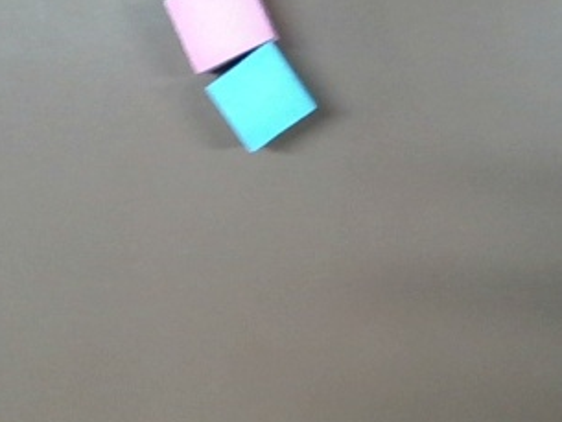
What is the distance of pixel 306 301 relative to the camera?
2.059 feet

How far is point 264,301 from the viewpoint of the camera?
24.78 inches

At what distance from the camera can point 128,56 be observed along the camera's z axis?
0.591 metres

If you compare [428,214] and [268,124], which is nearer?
[268,124]

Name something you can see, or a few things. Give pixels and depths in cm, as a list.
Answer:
- loose pink block (220, 13): 52.5 cm
- loose light blue block (262, 96): 53.5 cm

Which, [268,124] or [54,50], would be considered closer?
[268,124]

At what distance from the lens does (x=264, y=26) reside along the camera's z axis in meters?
0.525

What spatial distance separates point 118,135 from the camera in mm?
605

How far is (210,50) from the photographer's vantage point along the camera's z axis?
530 millimetres

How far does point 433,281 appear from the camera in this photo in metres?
0.619

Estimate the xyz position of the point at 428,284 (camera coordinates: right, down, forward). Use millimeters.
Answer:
(127, 63, 620)

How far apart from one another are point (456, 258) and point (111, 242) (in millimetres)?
299

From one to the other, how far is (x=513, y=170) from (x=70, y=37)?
0.384m

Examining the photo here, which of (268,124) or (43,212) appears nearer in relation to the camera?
(268,124)

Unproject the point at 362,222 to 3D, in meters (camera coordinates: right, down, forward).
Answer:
(0.069, 0.009, 0.611)

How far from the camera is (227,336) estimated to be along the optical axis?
25.12 inches

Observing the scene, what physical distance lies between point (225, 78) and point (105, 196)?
16.3 centimetres

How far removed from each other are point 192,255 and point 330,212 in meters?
0.126
